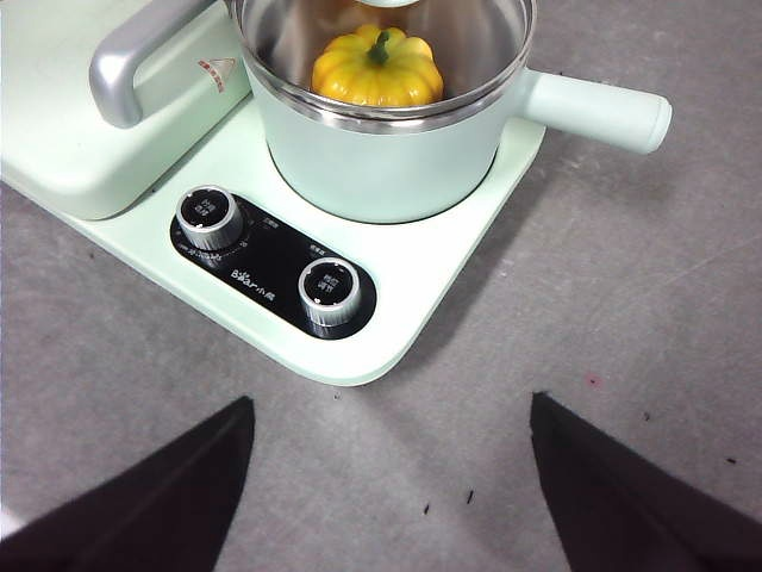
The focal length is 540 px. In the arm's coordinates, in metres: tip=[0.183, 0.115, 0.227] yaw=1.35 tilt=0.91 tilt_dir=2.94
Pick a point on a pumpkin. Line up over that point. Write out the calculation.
Pumpkin: pixel (378, 70)
Spot straight below the gripper: (399, 527)
Gap right in the image ≈ -0.012 m
Gap up in the image ≈ 0.230 m
Image right, in the arm's axes = (cos(yaw), sin(yaw)) = (cos(1.35), sin(1.35)) = (0.219, 0.976)
Image up, in the arm's axes = (-sin(yaw), cos(yaw)) = (-0.976, 0.219)
Move = gap right × image right + gap up × image up = -0.012 × (0.219, 0.976) + 0.230 × (-0.976, 0.219) = (-0.227, 0.039) m
New position = tip + move = (0.183, 0.115) + (-0.227, 0.039) = (-0.044, 0.154) m
Distance to move = √((-0.227)² + 0.039²) = 0.230 m
Lined up already (within 0.02 m)? 0.230 ≥ 0.02, so no
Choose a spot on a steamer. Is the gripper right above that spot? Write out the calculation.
Steamer: pixel (393, 161)
Spot straight below the gripper: (399, 527)
Gap right in the image ≈ -0.003 m
Gap up in the image ≈ 0.157 m
Image right, in the arm's axes = (cos(yaw), sin(yaw)) = (cos(1.35), sin(1.35)) = (0.219, 0.976)
Image up, in the arm's axes = (-sin(yaw), cos(yaw)) = (-0.976, 0.219)
Move = gap right × image right + gap up × image up = -0.003 × (0.219, 0.976) + 0.157 × (-0.976, 0.219) = (-0.154, 0.031) m
New position = tip + move = (0.183, 0.115) + (-0.154, 0.031) = (0.029, 0.146) m
Distance to move = √((-0.154)² + 0.031²) = 0.157 m
Lined up (within 0.02 m)? 0.157 ≥ 0.02, so no
